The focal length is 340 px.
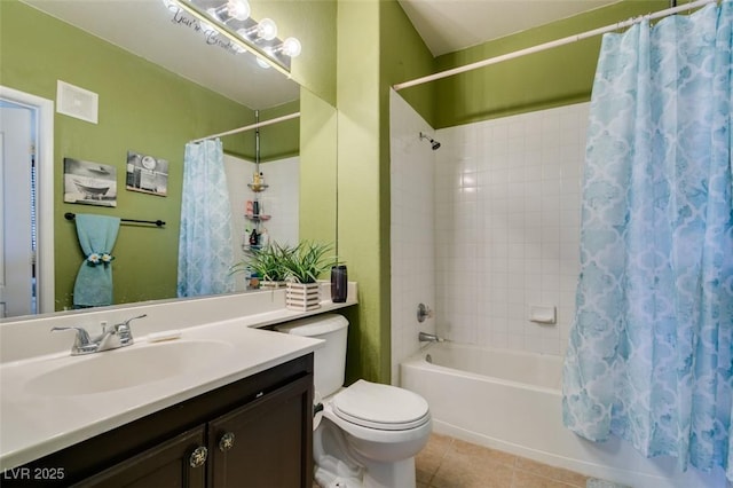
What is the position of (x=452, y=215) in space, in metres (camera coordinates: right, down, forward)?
(0.66, -0.21, 2.59)

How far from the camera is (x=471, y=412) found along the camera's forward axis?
74.9 inches

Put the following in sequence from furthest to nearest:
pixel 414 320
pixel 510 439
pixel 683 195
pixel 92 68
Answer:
pixel 414 320 > pixel 510 439 > pixel 683 195 > pixel 92 68

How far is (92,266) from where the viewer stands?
1.09 m

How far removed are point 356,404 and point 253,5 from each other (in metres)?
1.85

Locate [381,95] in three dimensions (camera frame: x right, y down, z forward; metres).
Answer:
(0.09, -0.85, 1.95)

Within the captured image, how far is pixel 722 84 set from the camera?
4.39 feet

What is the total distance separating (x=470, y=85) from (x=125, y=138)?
2264 mm

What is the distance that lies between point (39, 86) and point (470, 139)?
92.0 inches

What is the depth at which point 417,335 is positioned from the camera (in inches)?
91.2

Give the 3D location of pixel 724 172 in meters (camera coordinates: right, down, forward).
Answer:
(1.35, -0.27, 1.29)

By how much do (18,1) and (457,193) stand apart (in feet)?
7.68

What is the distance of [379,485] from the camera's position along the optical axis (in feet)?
4.62

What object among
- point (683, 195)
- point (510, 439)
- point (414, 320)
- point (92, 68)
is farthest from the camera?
point (414, 320)

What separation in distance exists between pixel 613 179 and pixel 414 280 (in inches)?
48.2

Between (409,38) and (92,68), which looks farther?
(409,38)

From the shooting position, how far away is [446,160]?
2627mm

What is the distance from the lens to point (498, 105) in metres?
2.44

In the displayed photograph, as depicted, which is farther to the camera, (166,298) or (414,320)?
(414,320)

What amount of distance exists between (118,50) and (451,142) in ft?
6.84

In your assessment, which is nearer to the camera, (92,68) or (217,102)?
(92,68)

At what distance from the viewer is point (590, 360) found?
1533 mm

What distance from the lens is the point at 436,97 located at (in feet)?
8.77
